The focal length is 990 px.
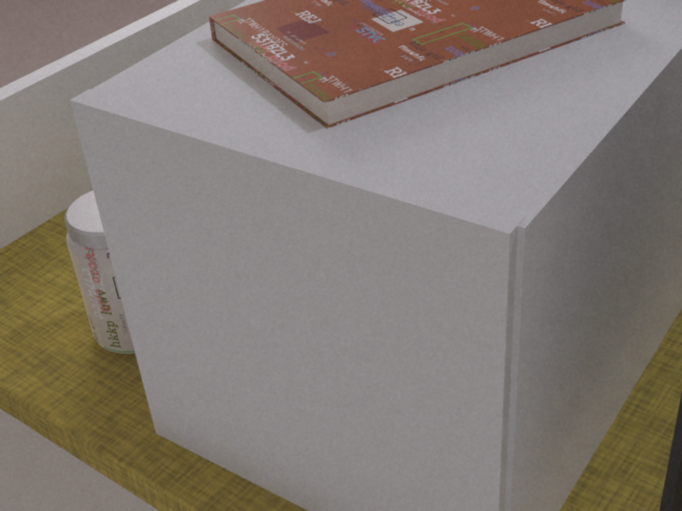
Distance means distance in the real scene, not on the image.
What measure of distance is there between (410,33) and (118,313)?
32.7 cm

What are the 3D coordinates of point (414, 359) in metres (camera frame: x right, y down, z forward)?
(0.037, 0.052, 0.495)

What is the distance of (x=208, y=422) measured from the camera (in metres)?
0.650

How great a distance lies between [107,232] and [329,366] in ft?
0.537

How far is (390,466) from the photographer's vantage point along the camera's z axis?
21.94 inches

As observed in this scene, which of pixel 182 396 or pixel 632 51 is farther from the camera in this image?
pixel 182 396

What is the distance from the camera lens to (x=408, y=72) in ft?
1.673

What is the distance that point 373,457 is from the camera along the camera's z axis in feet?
1.845

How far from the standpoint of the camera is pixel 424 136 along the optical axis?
0.487 metres

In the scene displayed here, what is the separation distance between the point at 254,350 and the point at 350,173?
0.508 feet

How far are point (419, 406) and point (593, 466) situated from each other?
0.643 ft

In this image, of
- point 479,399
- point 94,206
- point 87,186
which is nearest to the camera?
point 479,399

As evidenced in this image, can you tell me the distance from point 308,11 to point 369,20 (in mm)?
41

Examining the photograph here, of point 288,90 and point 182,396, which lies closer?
point 288,90

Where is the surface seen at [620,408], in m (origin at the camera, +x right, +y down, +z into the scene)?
(0.195, 0.107, 0.688)

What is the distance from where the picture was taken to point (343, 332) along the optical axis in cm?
51.6

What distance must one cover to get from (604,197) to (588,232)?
22 millimetres

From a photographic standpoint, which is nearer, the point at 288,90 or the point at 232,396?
the point at 288,90

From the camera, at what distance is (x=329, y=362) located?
53.8 cm

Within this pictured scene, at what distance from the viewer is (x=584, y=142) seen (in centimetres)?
47.2

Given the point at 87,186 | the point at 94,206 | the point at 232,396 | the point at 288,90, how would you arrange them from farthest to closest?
the point at 87,186, the point at 94,206, the point at 232,396, the point at 288,90

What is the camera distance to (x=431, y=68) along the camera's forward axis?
1.701 feet

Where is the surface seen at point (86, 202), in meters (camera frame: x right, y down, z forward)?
(-0.190, -0.040, 0.735)
